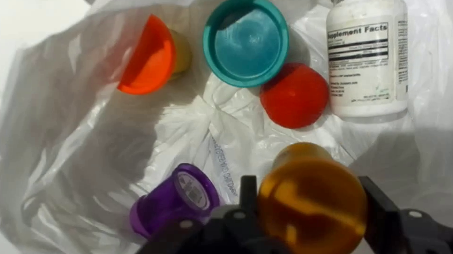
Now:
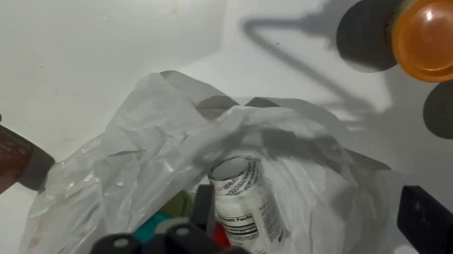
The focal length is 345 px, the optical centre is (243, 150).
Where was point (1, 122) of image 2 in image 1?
out of view
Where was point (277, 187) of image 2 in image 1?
[412, 28]
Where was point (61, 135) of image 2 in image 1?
out of view
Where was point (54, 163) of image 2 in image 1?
out of view
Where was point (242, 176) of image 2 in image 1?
out of view
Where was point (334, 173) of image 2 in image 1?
out of view
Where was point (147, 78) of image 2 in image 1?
out of view
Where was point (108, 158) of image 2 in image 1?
out of view
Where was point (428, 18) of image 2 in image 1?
out of view
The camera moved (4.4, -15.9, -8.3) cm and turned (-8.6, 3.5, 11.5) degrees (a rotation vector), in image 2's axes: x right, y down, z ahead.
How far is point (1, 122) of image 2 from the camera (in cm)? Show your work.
Match in image 1: out of view, so can't triangulate
Depth by eye ≈ 29.9 cm
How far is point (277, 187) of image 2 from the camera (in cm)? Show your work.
Match in image 1: (412, 28)
Lens distortion: small
Corrected for the turn = (412, 28) rotated by (8.6, -3.5, -11.5) degrees = (364, -61)
Disparity in y = -61 - 187 = -248 px
Pixels from centre = -61 - 150 = -211 px
Depth = (focal length * move down - pixels from centre * move ahead) / disparity = (345 * (-15.9) - (-211) * (-8.3)) / (-248) = (-5485.5 - 1751.3) / (-248) = -7236.8 / (-248) = 29.2 cm
